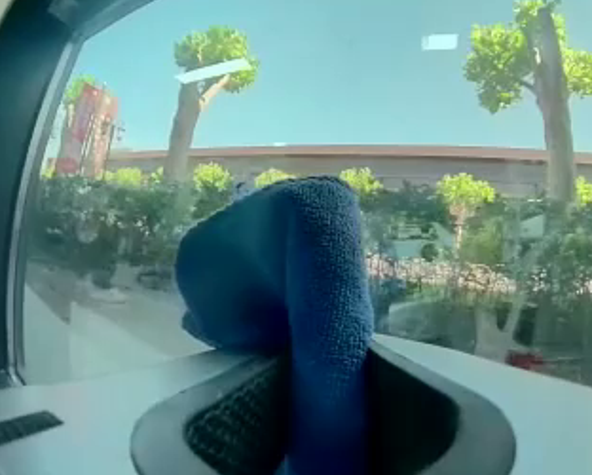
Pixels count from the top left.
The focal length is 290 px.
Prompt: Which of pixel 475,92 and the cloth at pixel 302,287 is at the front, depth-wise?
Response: the cloth at pixel 302,287

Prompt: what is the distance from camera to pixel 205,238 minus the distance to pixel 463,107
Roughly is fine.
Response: roughly -6 centimetres

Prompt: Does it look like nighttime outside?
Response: No, it's bright daylight.

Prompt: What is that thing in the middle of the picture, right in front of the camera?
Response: It looks like a folded blue cloth, perhaps a towel.

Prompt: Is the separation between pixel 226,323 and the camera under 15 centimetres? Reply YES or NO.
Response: YES

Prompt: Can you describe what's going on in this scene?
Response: A soft blue item is held up close to the camera, with a dark gripper at the bottom of the view. Behind it is a large window over a white surface. Outside there are trees with trimmed tops, green bushes and a clear blue sky.

